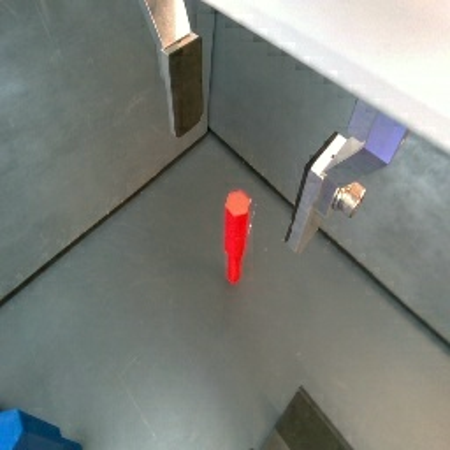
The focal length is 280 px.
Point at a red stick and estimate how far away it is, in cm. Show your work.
Pixel: (234, 234)
Endpoints: (224, 237), (246, 237)
Size in the image = 246 - 224 = 22 px
Physical size ~ 2.2 cm
Distance from the camera = focal length * physical size / size in the image = 280 * 2.2 / 22 = 28.0 cm
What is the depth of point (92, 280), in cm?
32.3
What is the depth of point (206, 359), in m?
0.283
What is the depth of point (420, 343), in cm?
29.1
